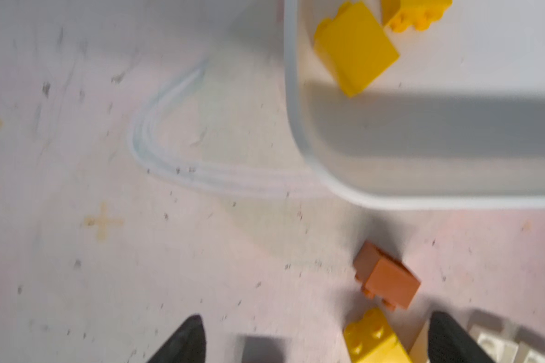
Q: Would the small brown brick near x=387, y=280 turn out too wide for fingers spreading to 2 inches?
A: No.
Q: State which way the small brown brick near x=387, y=280 must move sideways for it to be horizontally centred in the photo.
A: left
